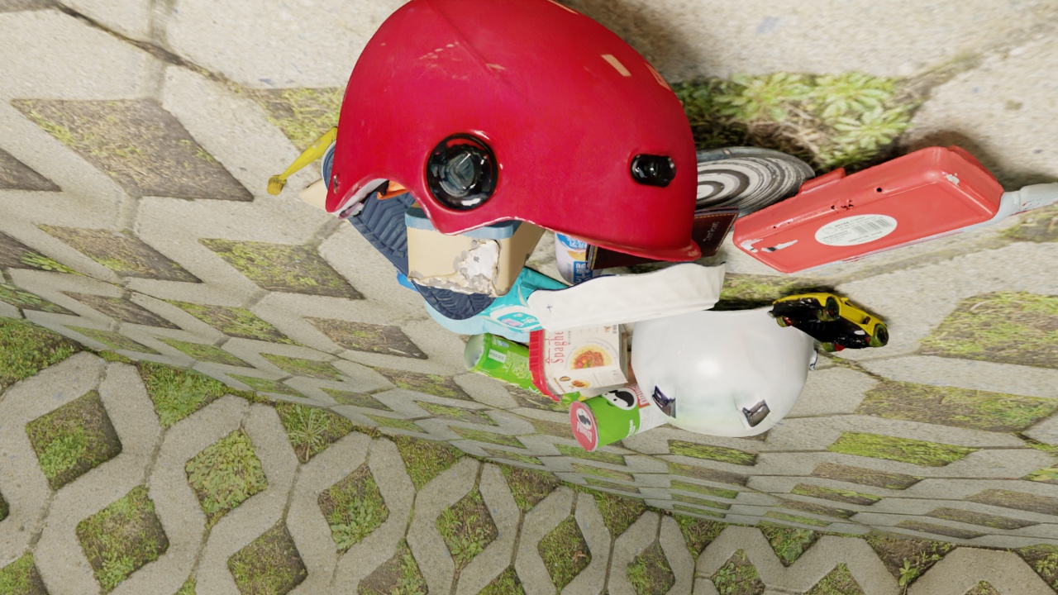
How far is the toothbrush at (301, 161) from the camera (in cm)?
77.4
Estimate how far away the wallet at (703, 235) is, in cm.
65.9
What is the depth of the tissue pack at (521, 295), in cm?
98.0
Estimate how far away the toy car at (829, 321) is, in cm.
82.8
